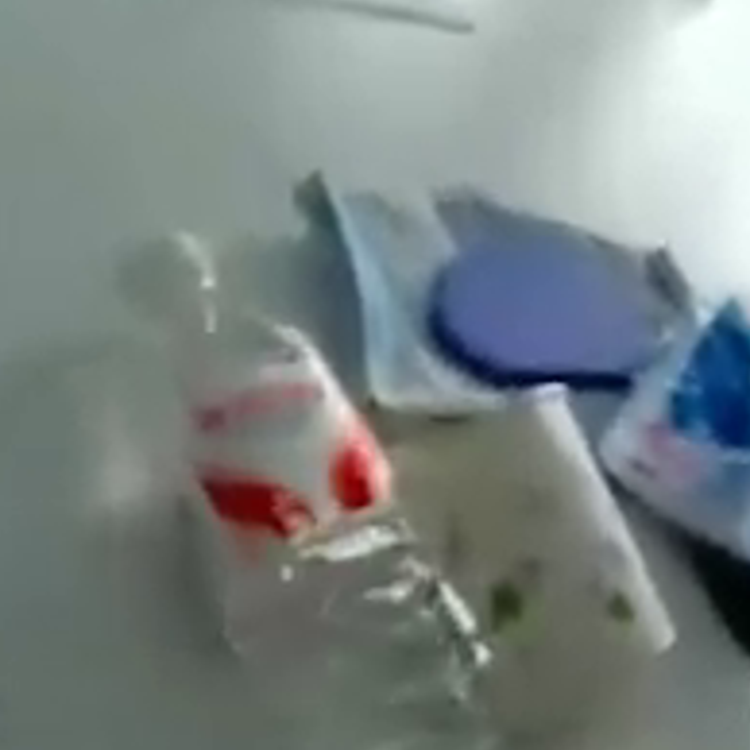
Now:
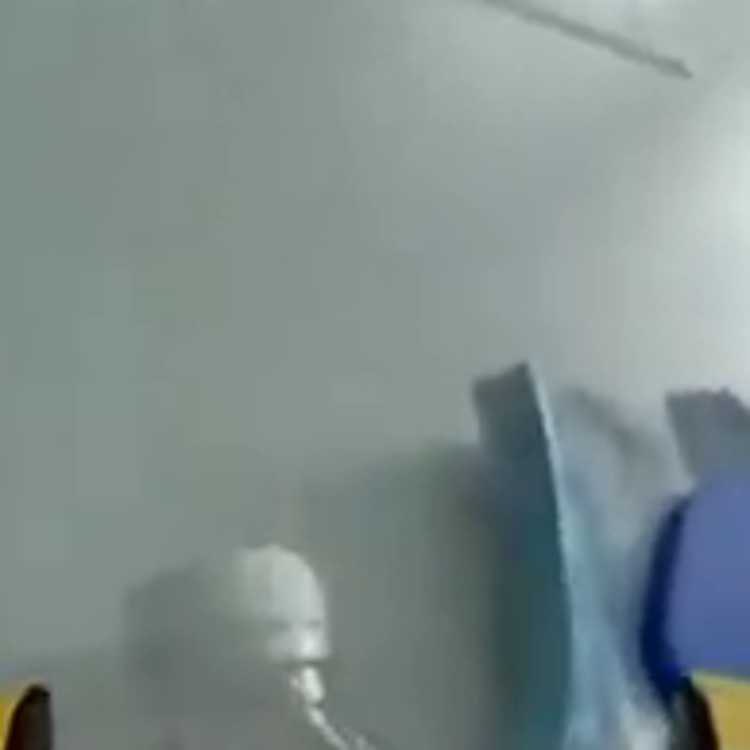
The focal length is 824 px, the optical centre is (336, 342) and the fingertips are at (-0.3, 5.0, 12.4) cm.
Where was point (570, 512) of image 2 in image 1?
[361, 253]
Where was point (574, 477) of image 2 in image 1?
[363, 237]
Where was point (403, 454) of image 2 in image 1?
[262, 245]
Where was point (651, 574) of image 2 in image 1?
[433, 295]
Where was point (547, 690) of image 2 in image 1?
[356, 344]
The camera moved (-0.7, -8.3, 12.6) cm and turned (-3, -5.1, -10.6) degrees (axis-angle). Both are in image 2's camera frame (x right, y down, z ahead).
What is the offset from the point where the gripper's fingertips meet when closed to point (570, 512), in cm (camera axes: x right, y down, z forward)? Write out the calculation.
Match in image 1: (361, 253)
Lens distortion: small
With the camera's turn undone = (361, 253) rotated by (3, 5.1, 10.6) degrees = (455, 221)
Shift in y = 221 - 512 = -291 px
Pixels from centre = 221 - 342 = -121 px
Depth = (focal length · move down - pixels from centre · move ahead) / shift = (824 · (-8.3) - (-121) · 12.6) / (-291) = (-6839.2 - (-1524.6)) / (-291) = -5314.6 / (-291) = 18.3 cm
Right of the camera ≈ 5.4 cm
Down from the camera ≈ 3.9 cm
Offset = (right, down, depth) - fingertips = (5.4, 3.9, 18.3) - (-0.3, 5.0, 12.4) = (5.7, -1.1, 5.9) cm
Would the fingertips close on that exact spot? no
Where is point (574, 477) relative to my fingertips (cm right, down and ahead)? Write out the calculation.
Match in image 1: (363, 237)
Lens distortion: small
With the camera's turn undone = (363, 237) rotated by (3, 5.1, 10.6) degrees = (460, 206)
Shift in y = 206 - 477 = -271 px
Pixels from centre = 206 - 342 = -136 px
Depth = (focal length · move down - pixels from centre · move ahead) / shift = (824 · (-8.3) - (-136) · 12.6) / (-271) = (-6839.2 - (-1713.6)) / (-271) = -5125.6 / (-271) = 18.9 cm
Right of the camera ≈ 5.7 cm
Down from the camera ≈ 3.2 cm
Offset = (right, down, depth) - fingertips = (5.7, 3.2, 18.9) - (-0.3, 5.0, 12.4) = (6.0, -1.8, 6.5) cm
Would the fingertips close on that exact spot? no
